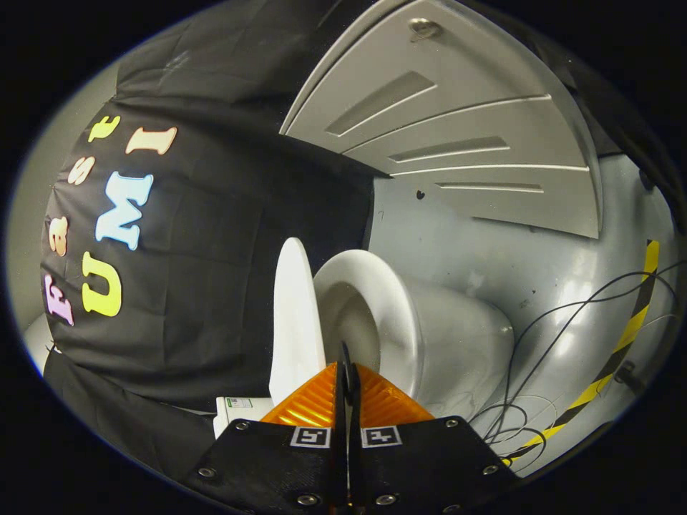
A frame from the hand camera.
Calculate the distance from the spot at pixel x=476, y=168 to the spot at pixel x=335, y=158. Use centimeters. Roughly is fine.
103
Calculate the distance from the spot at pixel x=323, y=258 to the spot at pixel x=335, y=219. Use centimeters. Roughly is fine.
24
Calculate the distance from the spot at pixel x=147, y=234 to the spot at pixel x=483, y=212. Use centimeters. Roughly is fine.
121
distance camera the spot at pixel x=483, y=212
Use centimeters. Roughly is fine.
48
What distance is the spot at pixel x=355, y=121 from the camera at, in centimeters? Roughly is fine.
26
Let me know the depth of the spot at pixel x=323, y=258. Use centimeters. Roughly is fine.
114
